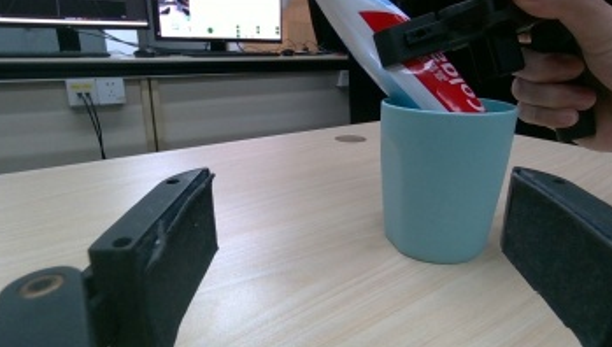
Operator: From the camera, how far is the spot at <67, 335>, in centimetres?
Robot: 5.0 centimetres
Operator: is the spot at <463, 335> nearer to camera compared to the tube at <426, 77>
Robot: yes
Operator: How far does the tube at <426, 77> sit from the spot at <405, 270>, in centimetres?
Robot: 12.4 centimetres
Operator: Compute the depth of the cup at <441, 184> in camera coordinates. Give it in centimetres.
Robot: 22.6 centimetres
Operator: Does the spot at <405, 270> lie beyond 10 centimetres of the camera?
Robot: yes
